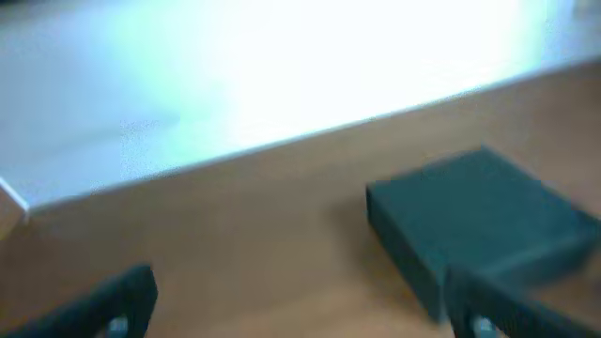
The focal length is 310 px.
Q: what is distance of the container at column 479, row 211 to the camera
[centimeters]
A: 37.2 cm.
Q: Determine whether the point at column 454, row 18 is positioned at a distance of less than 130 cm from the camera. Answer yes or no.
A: yes
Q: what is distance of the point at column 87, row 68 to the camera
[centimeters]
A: Approximately 57.6 cm.
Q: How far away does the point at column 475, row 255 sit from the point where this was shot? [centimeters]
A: That's 32.7 cm.
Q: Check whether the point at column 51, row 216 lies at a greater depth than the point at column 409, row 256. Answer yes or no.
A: yes
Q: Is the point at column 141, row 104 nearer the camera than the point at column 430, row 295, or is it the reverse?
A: It looks like the point at column 430, row 295 is nearer.
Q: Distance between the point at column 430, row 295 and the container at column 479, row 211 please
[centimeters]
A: approx 11.9 cm
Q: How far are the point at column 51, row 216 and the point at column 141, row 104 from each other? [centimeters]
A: 32.5 cm
